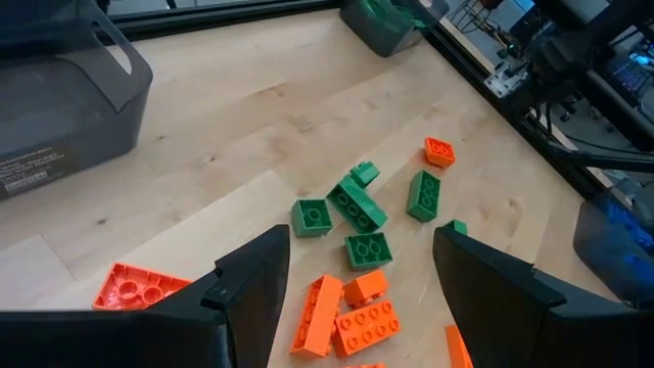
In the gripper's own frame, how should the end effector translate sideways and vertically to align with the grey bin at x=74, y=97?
The in-plane displacement from the gripper axis to the grey bin at x=74, y=97 amounts to 250 mm left and 30 mm up.
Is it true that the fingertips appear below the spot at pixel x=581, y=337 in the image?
No.
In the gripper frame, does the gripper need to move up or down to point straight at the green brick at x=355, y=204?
For pointing at the green brick at x=355, y=204, the required vertical shift in the gripper's own frame is down.
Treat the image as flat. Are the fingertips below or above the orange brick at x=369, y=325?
In the image, the fingertips are above the orange brick at x=369, y=325.
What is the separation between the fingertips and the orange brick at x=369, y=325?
The gap from the gripper tips to the orange brick at x=369, y=325 is around 219 mm.
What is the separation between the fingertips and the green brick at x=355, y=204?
The gap from the gripper tips to the green brick at x=355, y=204 is around 249 mm.
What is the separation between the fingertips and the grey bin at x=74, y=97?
The gap from the gripper tips to the grey bin at x=74, y=97 is around 333 mm.
